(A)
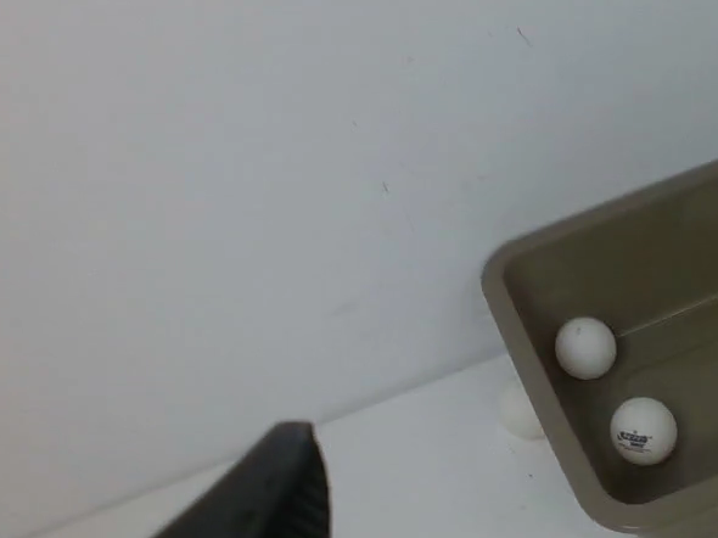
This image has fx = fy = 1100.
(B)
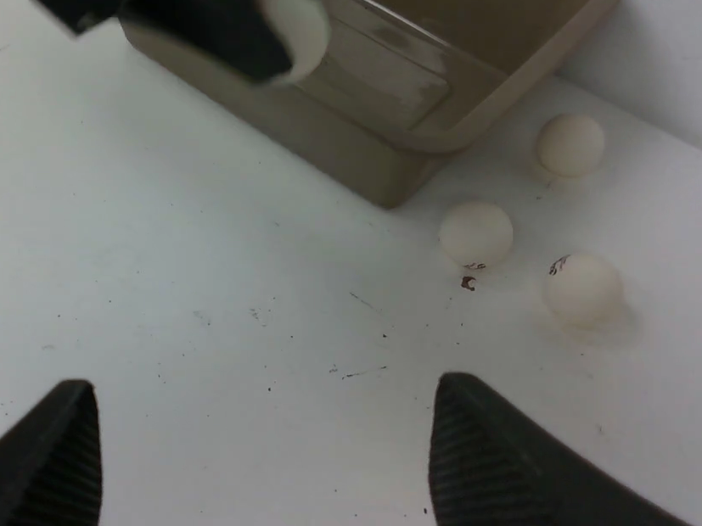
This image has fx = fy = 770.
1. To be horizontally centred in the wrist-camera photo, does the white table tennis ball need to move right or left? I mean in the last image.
left
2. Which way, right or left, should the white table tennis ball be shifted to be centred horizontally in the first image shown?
left
